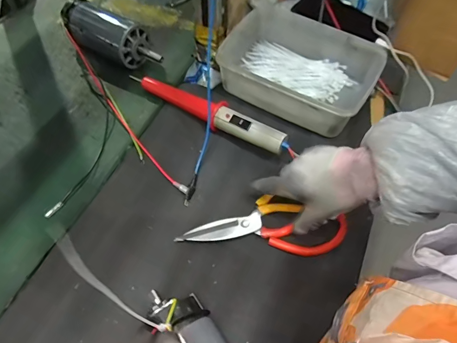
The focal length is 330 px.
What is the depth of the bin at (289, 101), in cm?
51.2
